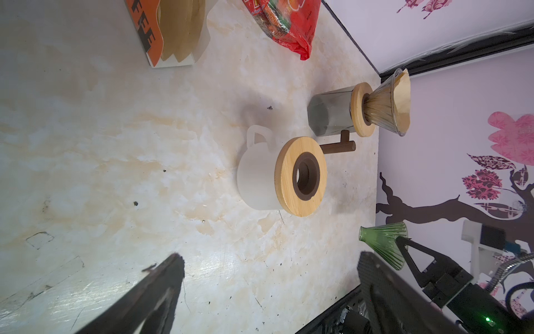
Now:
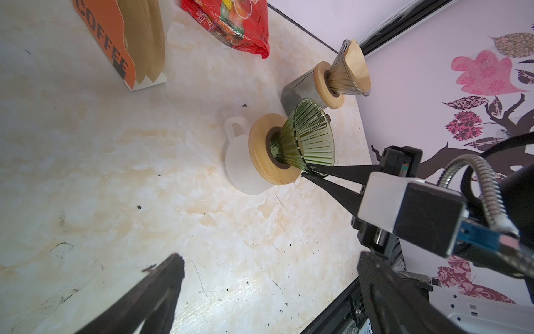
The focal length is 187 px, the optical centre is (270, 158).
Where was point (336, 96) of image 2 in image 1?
[368, 125]
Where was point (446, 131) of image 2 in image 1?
[461, 183]
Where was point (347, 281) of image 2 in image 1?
[325, 306]
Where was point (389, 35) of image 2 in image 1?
[433, 65]
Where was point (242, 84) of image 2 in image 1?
[273, 83]
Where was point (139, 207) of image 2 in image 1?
[136, 203]
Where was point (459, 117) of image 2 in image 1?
[480, 175]
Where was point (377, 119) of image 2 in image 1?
[394, 149]
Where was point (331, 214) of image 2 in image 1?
[326, 238]
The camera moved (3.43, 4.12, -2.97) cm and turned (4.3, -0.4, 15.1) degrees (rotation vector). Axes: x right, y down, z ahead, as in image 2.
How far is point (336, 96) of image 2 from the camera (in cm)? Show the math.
Same point in image 1: (368, 125)
Lens distortion: small
Corrected for the turn = (368, 125) rotated by (-4.3, 0.4, -15.1) degrees = (358, 115)
Shift in x = 358 − 336 = 22 px
Pixels from centre = 358 − 270 = 88 px
Depth = (focal length × move right − pixels from centre × move ahead) ÷ shift = (187 × 3.43 − 88 × (-2.97)) ÷ 22 = (641.41 − (-261.36)) ÷ 22 = 902.77 ÷ 22 = 41.0 cm
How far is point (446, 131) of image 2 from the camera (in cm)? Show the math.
Same point in image 1: (461, 183)
Lens distortion: small
Corrected for the turn = (461, 183) rotated by (-4.3, 0.4, -15.1) degrees = (466, 146)
Shift in x = 466 − 446 = 20 px
Pixels from centre = 466 − 270 = 196 px
Depth = (focal length × move right − pixels from centre × move ahead) ÷ shift = (187 × 3.43 − 196 × (-2.97)) ÷ 20 = (641.41 − (-582.12)) ÷ 20 = 1223.53 ÷ 20 = 61.2 cm
